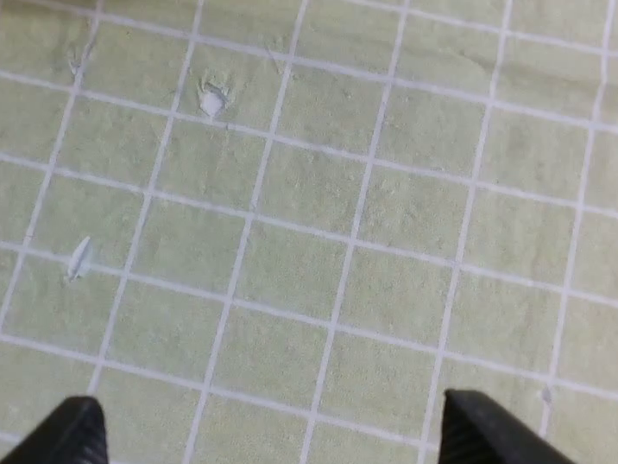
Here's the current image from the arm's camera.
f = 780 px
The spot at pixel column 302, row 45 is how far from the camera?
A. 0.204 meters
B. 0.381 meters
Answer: B
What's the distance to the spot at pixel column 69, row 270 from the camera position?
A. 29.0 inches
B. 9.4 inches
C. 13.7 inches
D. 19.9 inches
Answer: C
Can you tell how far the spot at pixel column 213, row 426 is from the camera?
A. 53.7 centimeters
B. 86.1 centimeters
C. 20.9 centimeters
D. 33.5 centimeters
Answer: D
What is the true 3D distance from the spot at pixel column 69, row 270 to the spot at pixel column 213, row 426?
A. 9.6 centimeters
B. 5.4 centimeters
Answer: A
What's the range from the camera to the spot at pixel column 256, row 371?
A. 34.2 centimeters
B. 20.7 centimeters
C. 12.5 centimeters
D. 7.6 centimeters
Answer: A
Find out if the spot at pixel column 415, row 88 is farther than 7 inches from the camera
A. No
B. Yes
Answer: B
